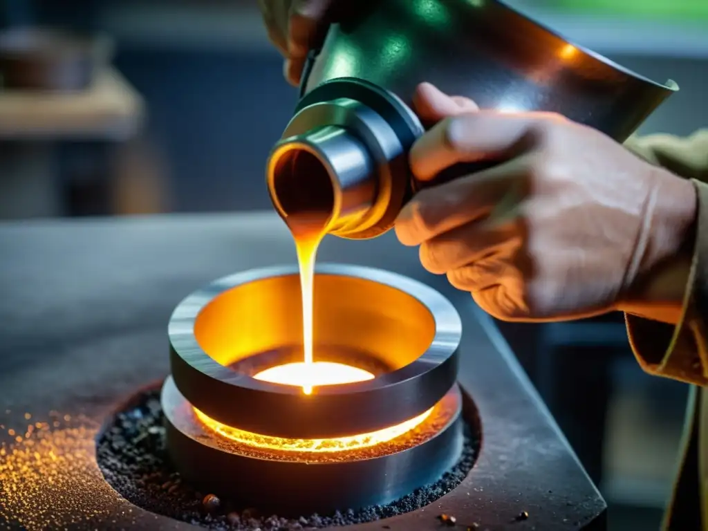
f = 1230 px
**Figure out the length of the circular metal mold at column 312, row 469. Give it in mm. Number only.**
128

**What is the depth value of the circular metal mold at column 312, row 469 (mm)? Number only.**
544

